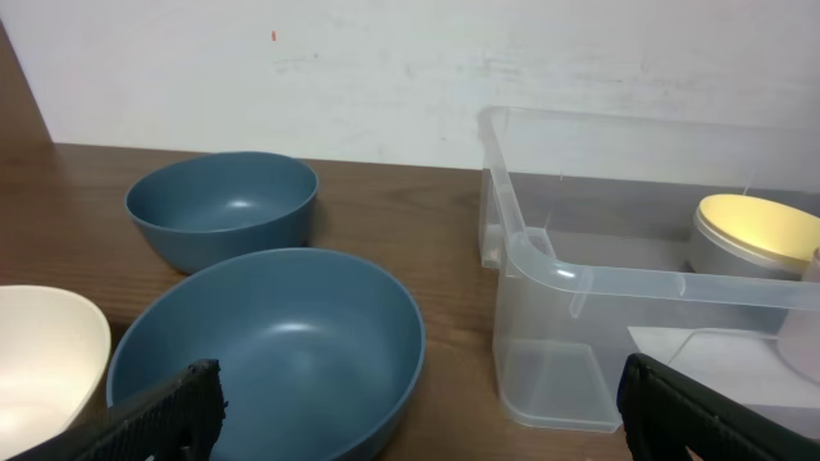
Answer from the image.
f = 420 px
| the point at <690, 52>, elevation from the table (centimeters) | 18.0 |
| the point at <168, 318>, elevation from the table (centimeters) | 5.6 |
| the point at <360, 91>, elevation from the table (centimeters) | 10.4 |
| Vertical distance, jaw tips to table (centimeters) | 16.8 |
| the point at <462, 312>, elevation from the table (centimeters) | 0.0 |
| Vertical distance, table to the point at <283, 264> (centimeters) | 5.6 |
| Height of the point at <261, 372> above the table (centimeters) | 0.0 |
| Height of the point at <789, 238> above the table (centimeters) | 7.0 |
